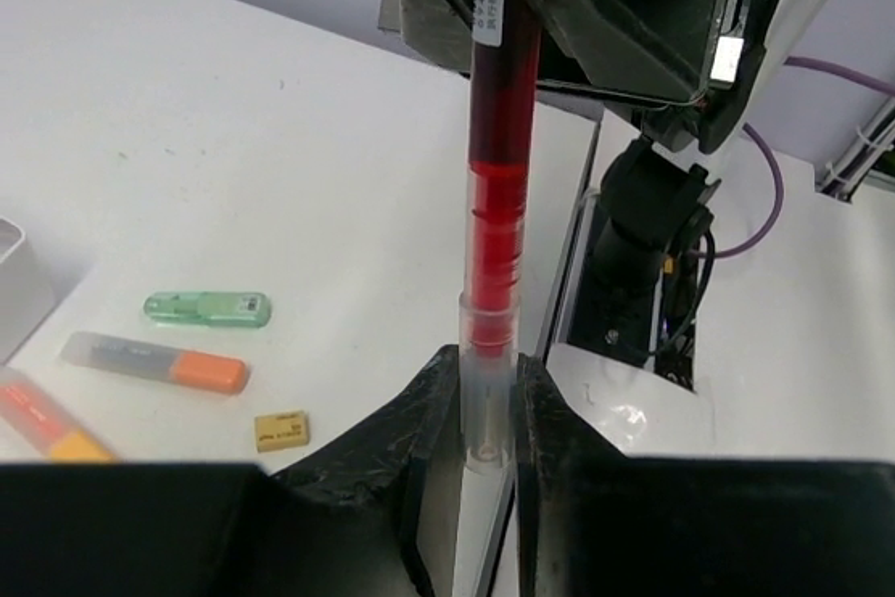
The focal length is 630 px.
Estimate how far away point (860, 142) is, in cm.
71.7
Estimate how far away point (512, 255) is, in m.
0.111
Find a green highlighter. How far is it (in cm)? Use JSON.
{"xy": [216, 309], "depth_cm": 46.6}
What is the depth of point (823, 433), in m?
0.538
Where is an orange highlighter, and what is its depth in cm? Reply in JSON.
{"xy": [29, 411], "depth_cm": 38.8}
